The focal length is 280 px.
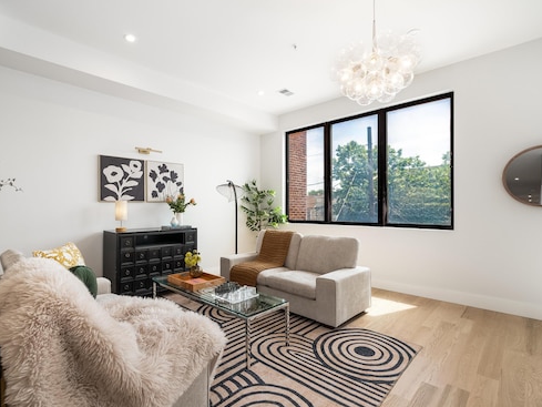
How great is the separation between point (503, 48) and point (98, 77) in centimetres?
451

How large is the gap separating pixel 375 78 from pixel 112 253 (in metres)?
3.32

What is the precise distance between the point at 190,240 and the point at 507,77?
4.23 m

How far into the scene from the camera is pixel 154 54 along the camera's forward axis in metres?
3.17

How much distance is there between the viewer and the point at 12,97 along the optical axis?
9.26 ft

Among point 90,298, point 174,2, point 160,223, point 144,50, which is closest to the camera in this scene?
point 90,298

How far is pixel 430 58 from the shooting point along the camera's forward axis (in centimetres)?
354

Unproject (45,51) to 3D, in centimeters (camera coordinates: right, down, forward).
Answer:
(-228, -153, 268)

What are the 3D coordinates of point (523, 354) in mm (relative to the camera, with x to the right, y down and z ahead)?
(2000, 1208, 2428)

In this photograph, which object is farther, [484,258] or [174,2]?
[484,258]

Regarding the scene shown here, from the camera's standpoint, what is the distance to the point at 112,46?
9.77 feet

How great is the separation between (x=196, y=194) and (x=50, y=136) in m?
2.08

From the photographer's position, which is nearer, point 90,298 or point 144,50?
point 90,298

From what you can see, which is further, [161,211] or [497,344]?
[161,211]

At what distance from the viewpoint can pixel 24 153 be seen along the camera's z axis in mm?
2893

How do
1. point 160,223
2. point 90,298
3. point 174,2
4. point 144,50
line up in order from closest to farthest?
point 90,298, point 174,2, point 144,50, point 160,223

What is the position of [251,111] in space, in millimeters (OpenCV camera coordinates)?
(-377, -1602, 4950)

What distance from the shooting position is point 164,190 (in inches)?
162

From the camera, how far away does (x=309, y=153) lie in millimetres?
5263

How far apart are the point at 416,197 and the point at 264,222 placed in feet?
8.49

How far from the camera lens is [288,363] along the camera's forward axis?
2137 millimetres

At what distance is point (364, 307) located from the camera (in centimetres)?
313

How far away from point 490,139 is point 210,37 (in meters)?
3.31
